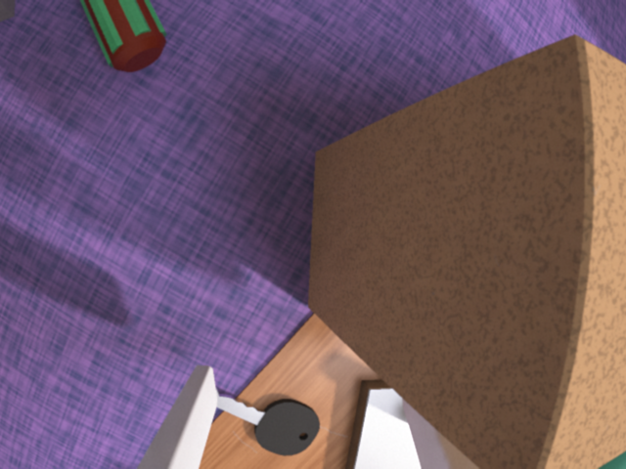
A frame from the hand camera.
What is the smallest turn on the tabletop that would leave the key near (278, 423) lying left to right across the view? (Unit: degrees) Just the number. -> 33
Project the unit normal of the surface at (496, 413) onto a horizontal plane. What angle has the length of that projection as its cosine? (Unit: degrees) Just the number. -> 0
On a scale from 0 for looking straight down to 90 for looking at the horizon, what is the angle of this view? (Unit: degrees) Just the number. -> 15
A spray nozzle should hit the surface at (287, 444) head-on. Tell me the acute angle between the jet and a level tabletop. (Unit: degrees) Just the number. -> 90
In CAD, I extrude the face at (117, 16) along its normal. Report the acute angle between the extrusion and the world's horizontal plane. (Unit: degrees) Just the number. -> 82
